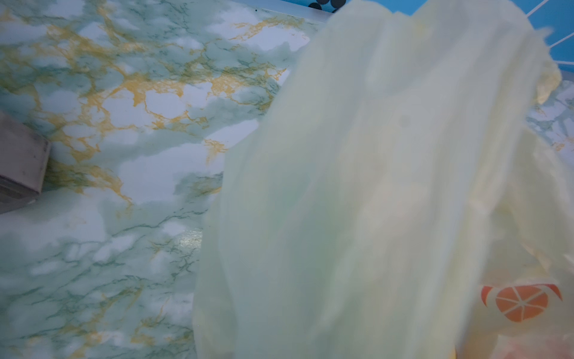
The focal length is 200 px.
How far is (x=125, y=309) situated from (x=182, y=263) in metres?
0.048

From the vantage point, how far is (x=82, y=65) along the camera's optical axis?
0.624 feet

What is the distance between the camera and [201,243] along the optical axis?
0.175 meters

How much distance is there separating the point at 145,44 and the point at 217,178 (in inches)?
5.93

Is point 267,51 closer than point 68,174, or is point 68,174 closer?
point 68,174

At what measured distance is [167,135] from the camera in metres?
0.191

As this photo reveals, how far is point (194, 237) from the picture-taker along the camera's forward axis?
0.177 m

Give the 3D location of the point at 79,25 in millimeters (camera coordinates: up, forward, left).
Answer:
(130, 197, 216)

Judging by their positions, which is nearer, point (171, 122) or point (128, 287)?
point (128, 287)

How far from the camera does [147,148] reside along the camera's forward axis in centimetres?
18.5

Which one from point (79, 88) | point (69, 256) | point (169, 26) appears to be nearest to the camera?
point (69, 256)

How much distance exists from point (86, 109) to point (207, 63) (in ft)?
0.377

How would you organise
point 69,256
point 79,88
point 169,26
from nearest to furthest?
point 69,256 < point 79,88 < point 169,26

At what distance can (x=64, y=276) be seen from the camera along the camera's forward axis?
0.156 meters

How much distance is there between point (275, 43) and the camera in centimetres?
23.3

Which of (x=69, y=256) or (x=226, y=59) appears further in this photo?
(x=226, y=59)

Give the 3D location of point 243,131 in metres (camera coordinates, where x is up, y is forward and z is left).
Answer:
(0.034, 0.205, 0.056)

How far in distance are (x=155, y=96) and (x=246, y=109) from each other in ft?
0.286

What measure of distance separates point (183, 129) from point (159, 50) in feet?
0.281

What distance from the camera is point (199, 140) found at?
195 millimetres

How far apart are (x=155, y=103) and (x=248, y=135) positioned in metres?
0.093

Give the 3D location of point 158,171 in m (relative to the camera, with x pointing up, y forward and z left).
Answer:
(-0.004, 0.183, 0.127)

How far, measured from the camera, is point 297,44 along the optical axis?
0.239 metres
